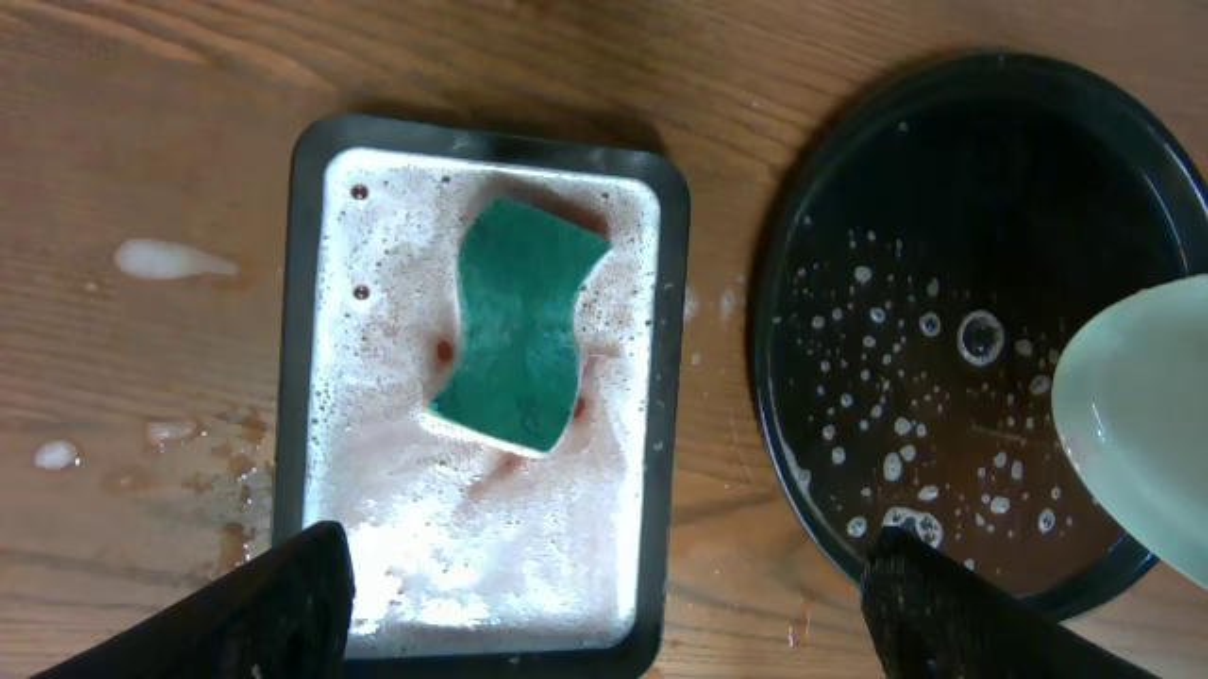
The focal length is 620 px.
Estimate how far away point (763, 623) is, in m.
0.368
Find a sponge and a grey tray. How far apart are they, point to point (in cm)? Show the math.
Sponge: pixel (514, 325), depth ≈ 30.2 cm
Grey tray: pixel (302, 378), depth ≈ 29.5 cm
Gap across the image ≈ 10.4 cm
Depth gap = 30.2 - 29.5 = 0.7 cm
Straight-line distance = √(gap across the image² + depth gap²) = √(10.4² + 0.7²) = 10.4 cm
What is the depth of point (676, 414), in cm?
33.8
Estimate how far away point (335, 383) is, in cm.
30.2
